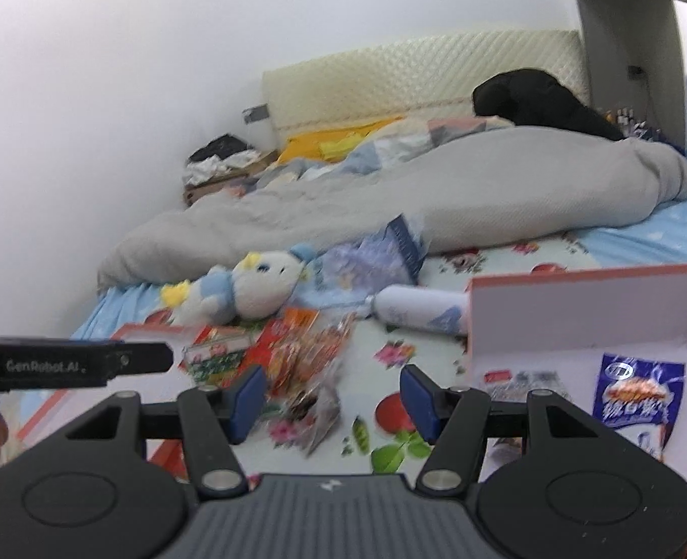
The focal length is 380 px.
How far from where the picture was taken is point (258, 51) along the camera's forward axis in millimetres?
1890

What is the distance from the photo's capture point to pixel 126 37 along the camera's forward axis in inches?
54.19

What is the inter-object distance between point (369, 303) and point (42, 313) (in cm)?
119.5

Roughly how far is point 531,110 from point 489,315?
95.9cm

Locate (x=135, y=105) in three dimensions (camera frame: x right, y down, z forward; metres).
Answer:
(-1.032, -0.874, 1.513)

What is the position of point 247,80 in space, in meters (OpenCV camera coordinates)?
(-0.576, -1.214, 1.995)

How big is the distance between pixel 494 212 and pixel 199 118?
204.4 cm

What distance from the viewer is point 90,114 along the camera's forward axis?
4.036 feet

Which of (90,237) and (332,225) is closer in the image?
(332,225)

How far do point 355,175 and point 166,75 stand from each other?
151.3 cm

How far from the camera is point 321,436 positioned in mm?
394

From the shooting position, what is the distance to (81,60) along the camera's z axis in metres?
1.129

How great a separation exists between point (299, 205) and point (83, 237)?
98.5 cm

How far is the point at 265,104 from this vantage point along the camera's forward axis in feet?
6.679

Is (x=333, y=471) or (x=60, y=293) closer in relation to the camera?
(x=333, y=471)

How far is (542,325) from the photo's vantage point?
0.416m

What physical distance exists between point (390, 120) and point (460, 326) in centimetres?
162.3

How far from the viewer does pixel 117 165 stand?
1.422 meters

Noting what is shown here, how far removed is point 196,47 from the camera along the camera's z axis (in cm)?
191.6

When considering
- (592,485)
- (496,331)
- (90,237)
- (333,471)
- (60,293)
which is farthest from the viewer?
(90,237)

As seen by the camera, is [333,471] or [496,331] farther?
[496,331]

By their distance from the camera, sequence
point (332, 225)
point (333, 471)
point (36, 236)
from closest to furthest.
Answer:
point (333, 471) < point (332, 225) < point (36, 236)

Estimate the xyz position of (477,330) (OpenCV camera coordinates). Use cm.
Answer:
(16.7, 6.3, 44.3)
